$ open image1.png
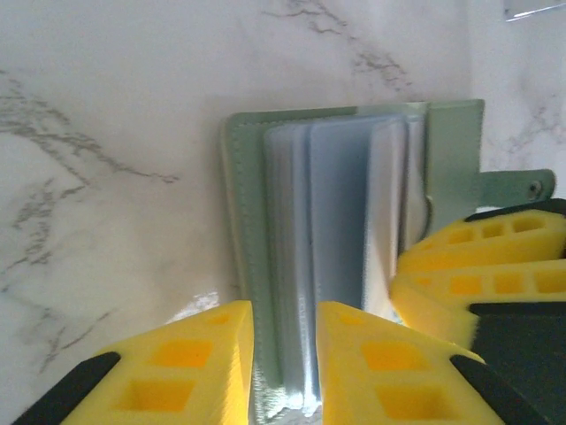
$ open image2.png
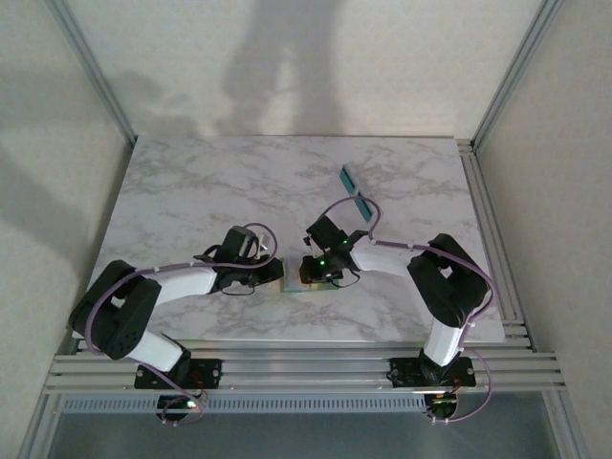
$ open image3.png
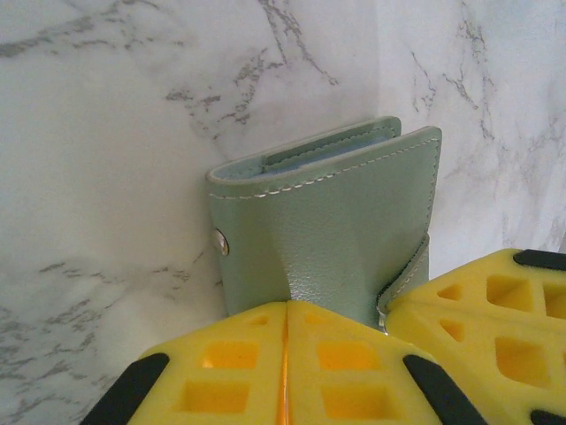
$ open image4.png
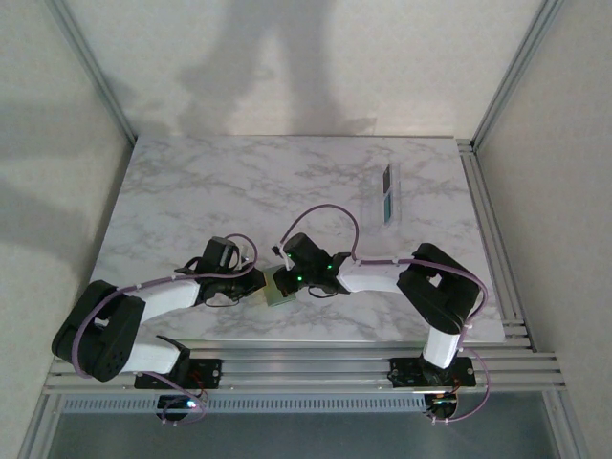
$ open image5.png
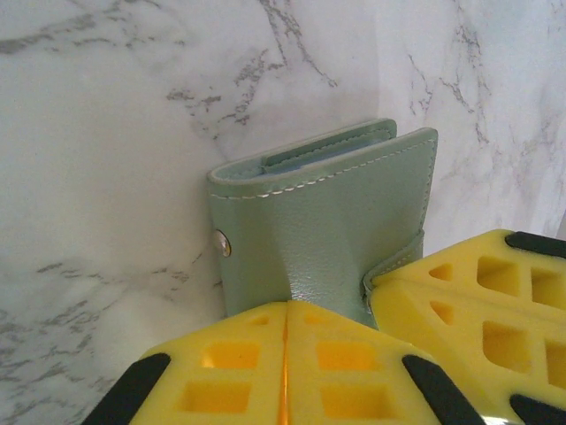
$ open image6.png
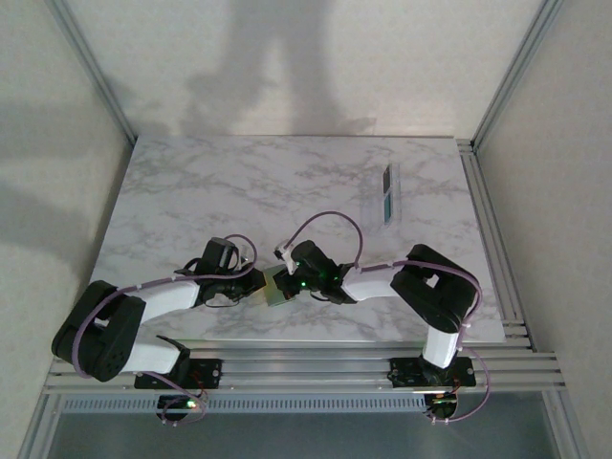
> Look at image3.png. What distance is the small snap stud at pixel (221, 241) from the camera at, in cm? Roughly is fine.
8cm.
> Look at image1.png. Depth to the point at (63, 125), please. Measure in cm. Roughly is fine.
7cm.
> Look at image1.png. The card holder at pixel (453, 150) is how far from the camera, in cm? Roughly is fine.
17cm.
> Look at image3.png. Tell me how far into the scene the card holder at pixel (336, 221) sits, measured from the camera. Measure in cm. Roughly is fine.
9cm.
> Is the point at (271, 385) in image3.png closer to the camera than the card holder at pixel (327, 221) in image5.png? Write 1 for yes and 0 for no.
1
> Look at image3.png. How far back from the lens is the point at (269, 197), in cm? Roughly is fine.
7cm.
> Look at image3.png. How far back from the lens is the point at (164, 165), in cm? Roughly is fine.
7cm.
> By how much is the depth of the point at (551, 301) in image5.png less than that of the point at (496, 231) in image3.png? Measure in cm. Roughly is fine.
17cm.
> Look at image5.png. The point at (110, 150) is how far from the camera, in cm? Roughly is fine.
7cm.
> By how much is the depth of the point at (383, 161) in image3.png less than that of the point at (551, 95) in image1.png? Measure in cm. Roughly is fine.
18cm.
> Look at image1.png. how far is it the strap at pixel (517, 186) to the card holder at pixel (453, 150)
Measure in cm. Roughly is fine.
4cm.
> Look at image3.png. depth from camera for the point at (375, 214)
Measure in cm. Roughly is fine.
10cm.
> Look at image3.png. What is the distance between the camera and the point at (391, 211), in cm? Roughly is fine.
10cm.
